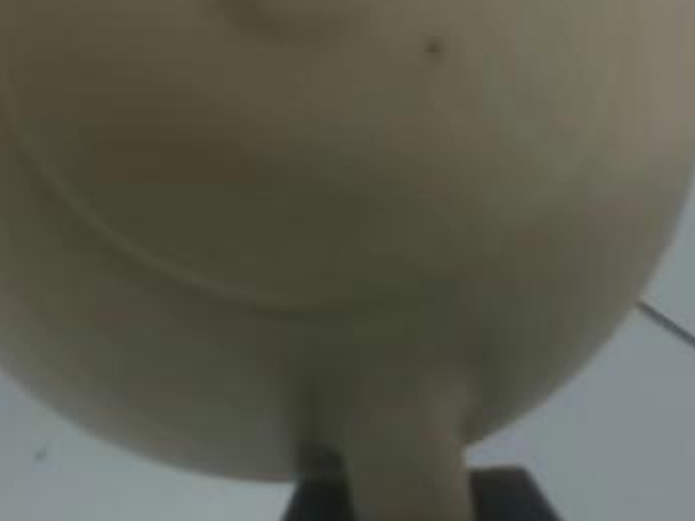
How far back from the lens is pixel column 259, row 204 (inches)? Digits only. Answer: 5.1
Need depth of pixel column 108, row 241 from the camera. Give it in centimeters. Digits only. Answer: 12.8
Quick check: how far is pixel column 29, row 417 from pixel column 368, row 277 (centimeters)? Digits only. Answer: 22.3
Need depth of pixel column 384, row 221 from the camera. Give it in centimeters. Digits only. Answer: 13.1
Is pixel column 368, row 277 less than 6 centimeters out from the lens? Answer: No
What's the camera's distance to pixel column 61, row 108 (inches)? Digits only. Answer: 5.1
